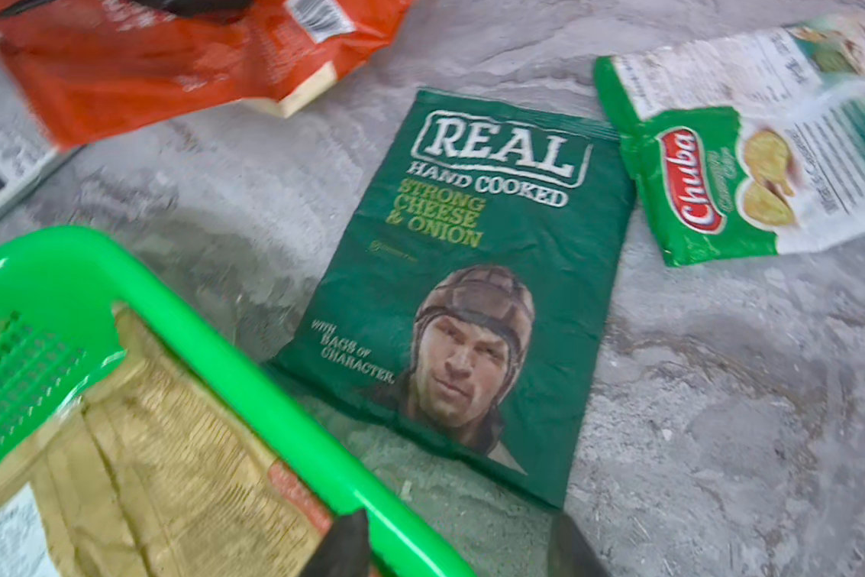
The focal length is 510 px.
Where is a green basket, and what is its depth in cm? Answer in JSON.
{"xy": [10, 341], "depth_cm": 31.9}
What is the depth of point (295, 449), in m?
0.23
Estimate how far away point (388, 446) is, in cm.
31.6
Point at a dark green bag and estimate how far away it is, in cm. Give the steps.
Location: (448, 338)
Edge pixels: (415, 438), (564, 115)
Size in the image = √((564 − 415)² + (438 − 115)²) = 356 px
Physical size ≈ 24.9 cm
Depth = focal length × physical size / size in the image = 510 × 24.9 / 356 = 35.7 cm
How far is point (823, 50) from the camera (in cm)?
37.8
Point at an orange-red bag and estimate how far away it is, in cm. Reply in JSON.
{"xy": [112, 67], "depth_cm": 33.3}
